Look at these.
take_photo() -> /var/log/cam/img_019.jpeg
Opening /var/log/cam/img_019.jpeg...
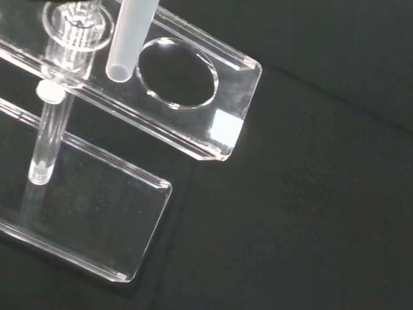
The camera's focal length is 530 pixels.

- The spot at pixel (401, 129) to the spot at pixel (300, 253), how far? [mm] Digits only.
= 240
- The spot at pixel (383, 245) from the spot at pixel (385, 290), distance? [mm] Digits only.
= 48
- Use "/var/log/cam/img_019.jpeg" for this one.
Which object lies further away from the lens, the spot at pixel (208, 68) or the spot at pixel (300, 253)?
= spot at pixel (300, 253)
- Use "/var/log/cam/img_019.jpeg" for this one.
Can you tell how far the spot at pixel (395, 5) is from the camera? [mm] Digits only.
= 770
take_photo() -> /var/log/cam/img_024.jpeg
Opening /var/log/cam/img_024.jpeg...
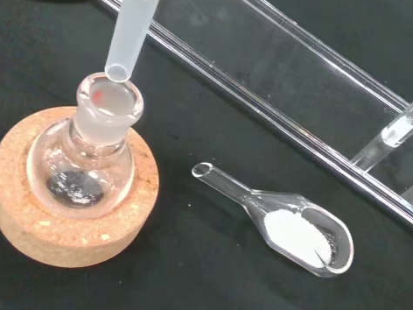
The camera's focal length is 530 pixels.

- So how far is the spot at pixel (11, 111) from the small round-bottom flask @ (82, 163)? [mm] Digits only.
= 82
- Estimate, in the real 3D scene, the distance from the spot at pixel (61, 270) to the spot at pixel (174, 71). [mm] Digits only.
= 156
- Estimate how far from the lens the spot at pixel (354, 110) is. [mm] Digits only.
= 403
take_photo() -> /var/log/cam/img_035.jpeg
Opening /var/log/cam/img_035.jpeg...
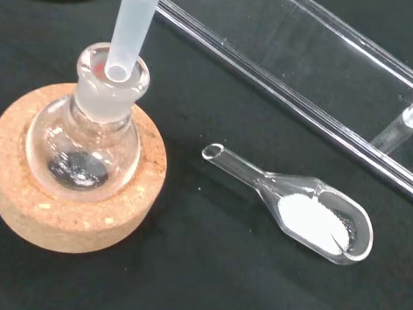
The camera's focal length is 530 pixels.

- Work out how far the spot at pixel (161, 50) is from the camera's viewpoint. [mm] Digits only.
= 338
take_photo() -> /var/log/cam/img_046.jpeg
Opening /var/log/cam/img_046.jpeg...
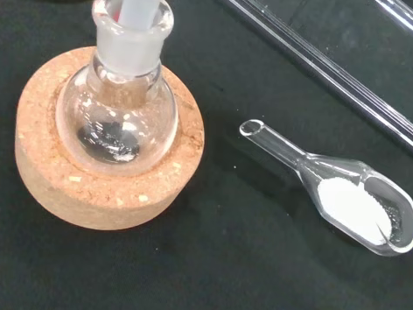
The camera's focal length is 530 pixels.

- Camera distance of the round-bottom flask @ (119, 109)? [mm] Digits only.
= 211
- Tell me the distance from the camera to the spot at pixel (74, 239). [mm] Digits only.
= 232
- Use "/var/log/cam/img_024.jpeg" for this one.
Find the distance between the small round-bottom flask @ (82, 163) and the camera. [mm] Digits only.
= 248
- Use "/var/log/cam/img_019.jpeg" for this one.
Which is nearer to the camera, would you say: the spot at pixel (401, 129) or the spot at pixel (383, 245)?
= spot at pixel (383, 245)
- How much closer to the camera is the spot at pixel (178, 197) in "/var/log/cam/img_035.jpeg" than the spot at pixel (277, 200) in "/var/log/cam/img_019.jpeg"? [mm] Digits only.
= 226
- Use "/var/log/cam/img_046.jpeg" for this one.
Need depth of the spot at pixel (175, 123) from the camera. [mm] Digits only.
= 232
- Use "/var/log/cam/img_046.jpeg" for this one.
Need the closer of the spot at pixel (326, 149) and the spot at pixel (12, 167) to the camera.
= spot at pixel (12, 167)
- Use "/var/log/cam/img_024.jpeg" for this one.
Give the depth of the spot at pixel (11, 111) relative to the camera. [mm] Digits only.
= 304
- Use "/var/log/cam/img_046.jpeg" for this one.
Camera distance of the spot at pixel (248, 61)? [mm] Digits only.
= 311
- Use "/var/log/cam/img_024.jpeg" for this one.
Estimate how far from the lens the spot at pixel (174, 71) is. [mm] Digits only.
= 363
